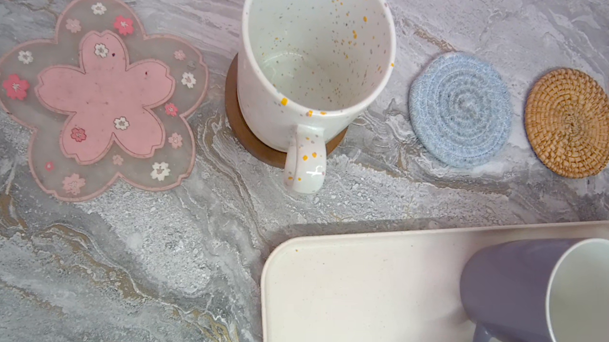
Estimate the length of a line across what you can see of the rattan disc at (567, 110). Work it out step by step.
Actual size ≈ 10.7 cm
Opposite edges: (555, 69), (586, 177)
Size in the image = √((586 − 555)² + (177 − 69)²) = 112 px
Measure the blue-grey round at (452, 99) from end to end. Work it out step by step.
Actual size ≈ 10.4 cm
Opposite edges: (425, 67), (497, 153)
Size in the image = √((497 − 425)² + (153 − 67)²) = 112 px
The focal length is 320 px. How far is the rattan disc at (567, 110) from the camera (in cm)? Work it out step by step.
Distance from the camera = focal length × actual size / size in the image = 320 × 10.7 / 112 = 30.6 cm
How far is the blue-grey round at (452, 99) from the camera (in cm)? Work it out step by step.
Distance from the camera = focal length × actual size / size in the image = 320 × 10.4 / 112 = 29.7 cm
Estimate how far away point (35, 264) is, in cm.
23.7
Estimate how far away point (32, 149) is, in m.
0.241
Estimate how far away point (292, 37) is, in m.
0.247
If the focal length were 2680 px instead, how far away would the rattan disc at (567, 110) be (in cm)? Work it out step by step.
Distance from the camera = focal length × actual size / size in the image = 2680 × 10.7 / 112 = 256.0 cm
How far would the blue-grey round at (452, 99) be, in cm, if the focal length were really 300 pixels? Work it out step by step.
Distance from the camera = focal length × actual size / size in the image = 300 × 10.4 / 112 = 27.9 cm
